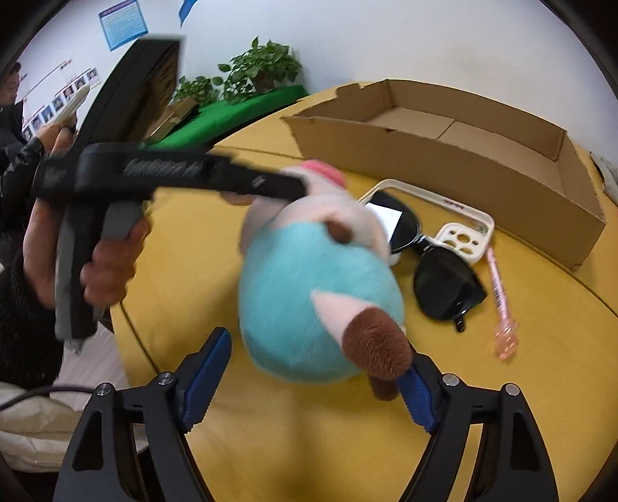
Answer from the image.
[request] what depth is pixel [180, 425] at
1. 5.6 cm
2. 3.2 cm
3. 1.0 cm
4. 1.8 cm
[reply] 1
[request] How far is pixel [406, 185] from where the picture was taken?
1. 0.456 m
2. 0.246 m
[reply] 2
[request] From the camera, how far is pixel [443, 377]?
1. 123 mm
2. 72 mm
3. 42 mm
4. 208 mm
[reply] 2
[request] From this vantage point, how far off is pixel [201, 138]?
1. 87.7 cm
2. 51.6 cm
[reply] 1
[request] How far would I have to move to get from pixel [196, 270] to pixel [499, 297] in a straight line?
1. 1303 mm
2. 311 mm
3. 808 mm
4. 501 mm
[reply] 2
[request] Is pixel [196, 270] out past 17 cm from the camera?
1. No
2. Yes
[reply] 2
